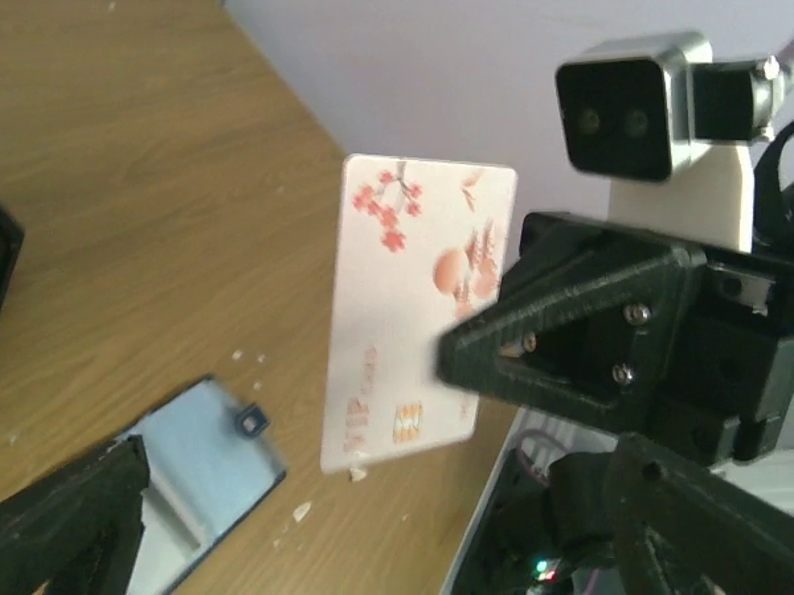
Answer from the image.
In the gripper frame, the vertical correction needed to align with the pale pink credit card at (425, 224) is 0.028 metres up.
The lateral correction needed for the pale pink credit card is to the right.
In the pointing direction, the distance still to close between the jaws and the pale pink credit card is 0.056 metres.
